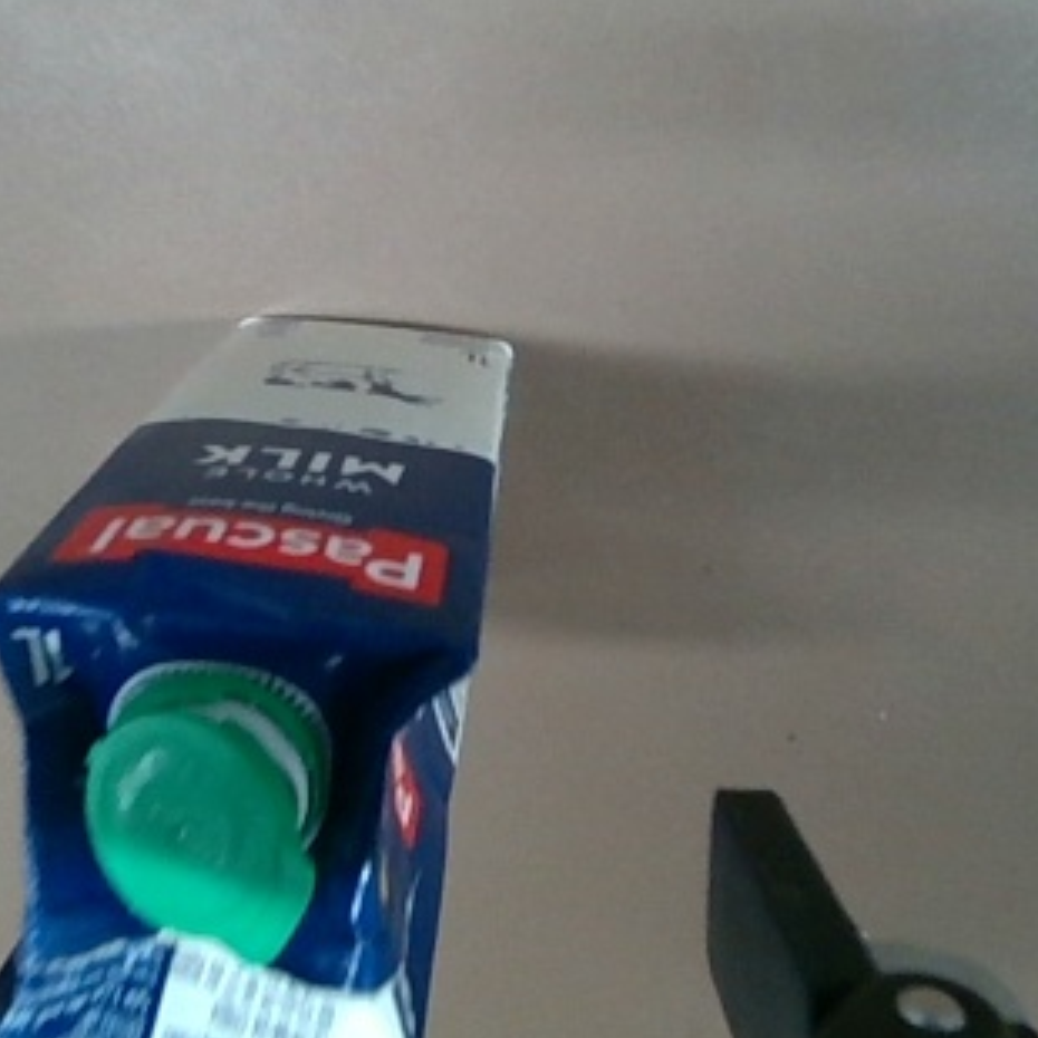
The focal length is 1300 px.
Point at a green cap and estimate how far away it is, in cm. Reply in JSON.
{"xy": [205, 798], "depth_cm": 15.9}
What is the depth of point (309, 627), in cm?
17.3
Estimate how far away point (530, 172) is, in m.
0.340
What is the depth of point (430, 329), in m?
0.352
